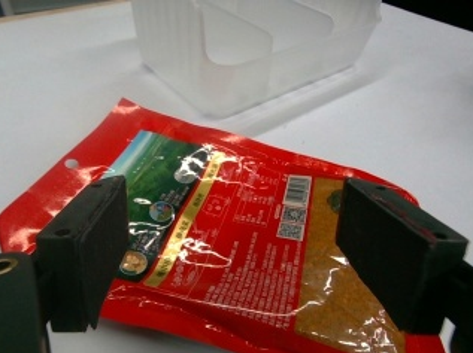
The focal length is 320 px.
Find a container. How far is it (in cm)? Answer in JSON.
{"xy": [235, 51], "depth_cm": 28.5}
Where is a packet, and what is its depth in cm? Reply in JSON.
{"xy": [236, 279], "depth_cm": 15.8}
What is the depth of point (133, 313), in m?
0.14
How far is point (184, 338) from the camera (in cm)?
15.1
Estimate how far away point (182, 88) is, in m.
0.28
